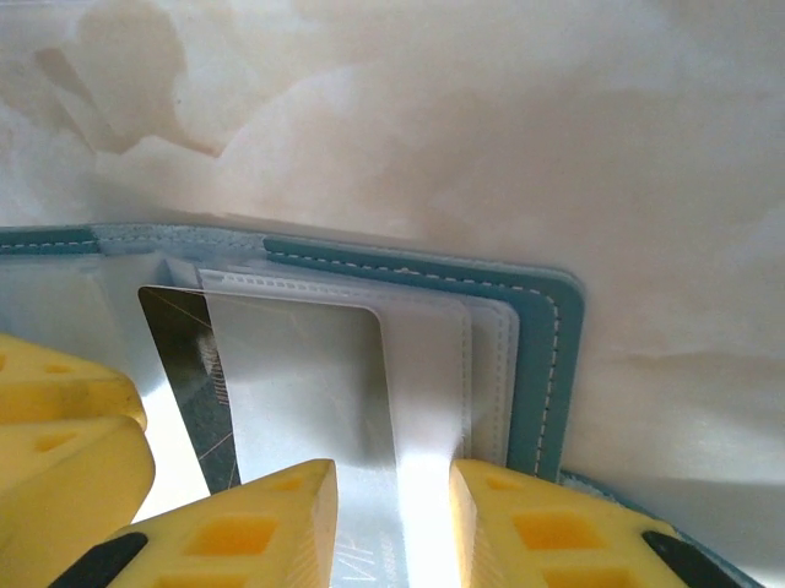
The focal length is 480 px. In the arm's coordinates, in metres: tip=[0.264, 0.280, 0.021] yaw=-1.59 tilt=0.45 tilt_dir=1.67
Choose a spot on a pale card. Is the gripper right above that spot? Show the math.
Pale card: pixel (307, 381)
Where the gripper would land: (407, 461)
Gap right in the image: about -0.021 m
Gap up in the image: about 0.015 m
Image right, in the arm's axes = (cos(yaw), sin(yaw)) = (cos(-1.59), sin(-1.59)) = (-0.019, -1.000)
Image up, in the arm's axes = (-sin(yaw), cos(yaw)) = (1.000, -0.019)
Move = gap right * image right + gap up * image up = -0.021 * (-0.019, -1.000) + 0.015 * (1.000, -0.019) = (0.015, 0.021) m
New position = tip + move = (0.264, 0.280) + (0.015, 0.021) = (0.279, 0.301) m
Length of the move = sqrt(0.015^2 + 0.021^2) = 0.026 m
Lined up (within 0.02 m)? 0.026 >= 0.02, so no
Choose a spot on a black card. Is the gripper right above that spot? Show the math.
Black card: pixel (183, 357)
Where the gripper would land: (407, 461)
Gap right in the image: about -0.054 m
Gap up in the image: about 0.012 m
Image right, in the arm's axes = (cos(yaw), sin(yaw)) = (cos(-1.59), sin(-1.59)) = (-0.019, -1.000)
Image up, in the arm's axes = (-sin(yaw), cos(yaw)) = (1.000, -0.019)
Move = gap right * image right + gap up * image up = -0.054 * (-0.019, -1.000) + 0.012 * (1.000, -0.019) = (0.013, 0.054) m
New position = tip + move = (0.264, 0.280) + (0.013, 0.054) = (0.277, 0.334) m
Length of the move = sqrt(0.013^2 + 0.054^2) = 0.056 m
Lined up (within 0.02 m)? 0.056 >= 0.02, so no
